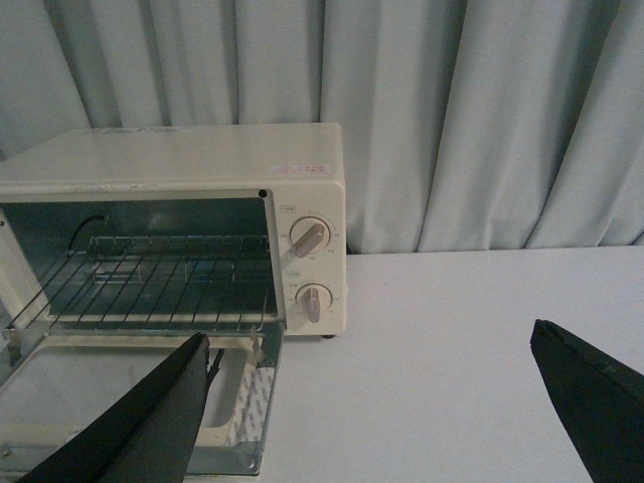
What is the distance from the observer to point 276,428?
362mm

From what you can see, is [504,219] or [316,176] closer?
[316,176]

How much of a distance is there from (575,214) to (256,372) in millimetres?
488

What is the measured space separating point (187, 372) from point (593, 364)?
0.272 ft

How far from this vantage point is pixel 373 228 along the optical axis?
1.903ft

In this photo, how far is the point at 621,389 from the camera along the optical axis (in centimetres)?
7.2

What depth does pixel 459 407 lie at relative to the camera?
37.8cm

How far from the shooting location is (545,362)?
0.095 meters

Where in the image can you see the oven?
[181,161]

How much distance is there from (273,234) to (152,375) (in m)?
0.284

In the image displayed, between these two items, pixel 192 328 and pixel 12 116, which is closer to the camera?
pixel 192 328

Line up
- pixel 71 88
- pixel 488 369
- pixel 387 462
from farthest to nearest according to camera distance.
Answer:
pixel 71 88 > pixel 488 369 > pixel 387 462

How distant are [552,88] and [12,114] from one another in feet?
2.170

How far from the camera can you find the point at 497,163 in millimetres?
514

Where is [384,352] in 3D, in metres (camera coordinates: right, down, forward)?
(0.068, 0.116, 0.438)

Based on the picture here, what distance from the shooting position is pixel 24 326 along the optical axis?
42.4 cm

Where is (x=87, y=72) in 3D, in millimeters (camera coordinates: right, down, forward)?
(-286, -211, 482)

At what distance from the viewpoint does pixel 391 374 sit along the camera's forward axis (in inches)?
16.25
